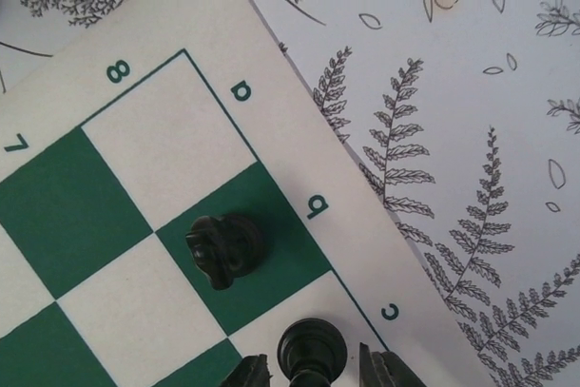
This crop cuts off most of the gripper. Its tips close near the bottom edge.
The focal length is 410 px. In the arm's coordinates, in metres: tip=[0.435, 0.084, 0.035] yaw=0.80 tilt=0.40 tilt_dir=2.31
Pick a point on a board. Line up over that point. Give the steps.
Board: at (82, 338)
Where the gripper would land: (322, 376)
Offset right in the image: about -0.071 m
Offset up in the image: about 0.002 m
Image right, in the arm's axes = (cos(yaw), sin(yaw)) = (cos(0.80), sin(0.80)) = (0.697, 0.717)
Image up, in the arm's axes = (-sin(yaw), cos(yaw)) = (-0.717, 0.697)
Move = offset right * image right + offset up * image up = -0.071 * (0.697, 0.717) + 0.002 * (-0.717, 0.697) = (-0.051, -0.050) m
Target = tip + move = (0.435, 0.084) + (-0.051, -0.050) = (0.384, 0.034) m
Distance to move = sqrt((-0.051)^2 + (-0.050)^2) = 0.071 m
Lined up to begin with (within 0.02 m)? 0.071 >= 0.02, so no
